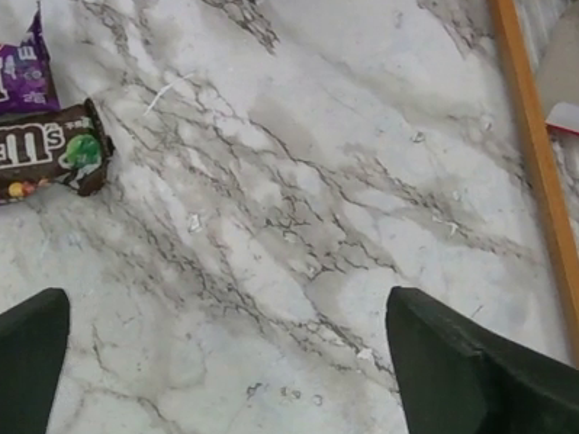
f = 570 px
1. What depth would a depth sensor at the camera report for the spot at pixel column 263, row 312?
~12.7 in.
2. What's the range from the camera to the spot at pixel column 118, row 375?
~12.1 in.
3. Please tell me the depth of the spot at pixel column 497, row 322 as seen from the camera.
~13.2 in.
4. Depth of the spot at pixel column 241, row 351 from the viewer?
~12.5 in.
